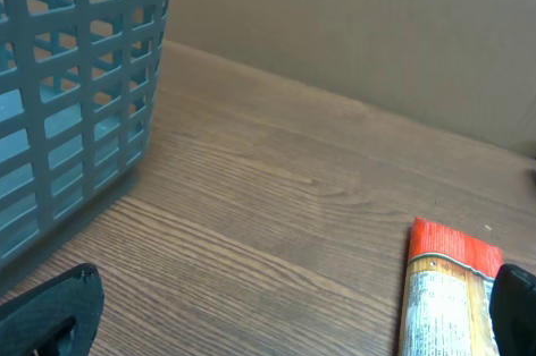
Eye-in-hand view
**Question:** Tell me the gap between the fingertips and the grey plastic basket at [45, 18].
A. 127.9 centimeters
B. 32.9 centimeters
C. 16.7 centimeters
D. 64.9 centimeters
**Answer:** C

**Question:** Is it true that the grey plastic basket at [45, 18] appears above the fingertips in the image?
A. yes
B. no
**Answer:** A

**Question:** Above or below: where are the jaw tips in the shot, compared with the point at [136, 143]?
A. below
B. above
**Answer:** A

